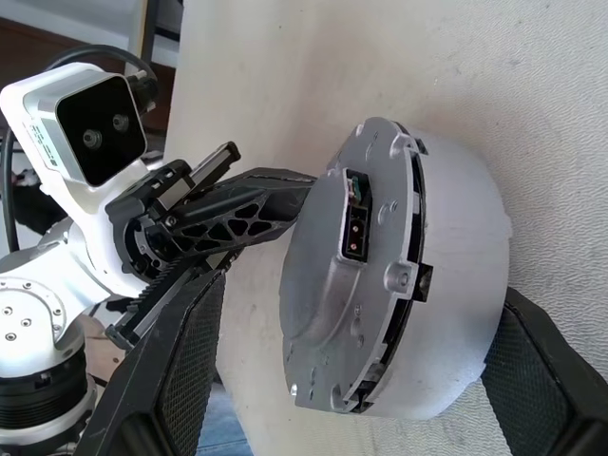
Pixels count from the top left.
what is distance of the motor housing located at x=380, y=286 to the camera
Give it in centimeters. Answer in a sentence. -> Seen from the camera, the motor housing located at x=380, y=286 lies at a depth of 7.9 cm.
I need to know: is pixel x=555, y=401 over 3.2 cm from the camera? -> yes
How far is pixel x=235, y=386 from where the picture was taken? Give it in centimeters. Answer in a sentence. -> From the lens, pixel x=235, y=386 is about 26.2 cm away.
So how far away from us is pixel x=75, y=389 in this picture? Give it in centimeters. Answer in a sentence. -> Along the camera's viewing axis, pixel x=75, y=389 is 24.5 cm out.
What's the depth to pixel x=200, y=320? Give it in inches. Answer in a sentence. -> The distance between the lens and pixel x=200, y=320 is 3.2 in.
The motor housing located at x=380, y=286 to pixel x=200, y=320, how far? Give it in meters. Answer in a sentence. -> The distance separating the motor housing located at x=380, y=286 and pixel x=200, y=320 is roughly 0.039 m.
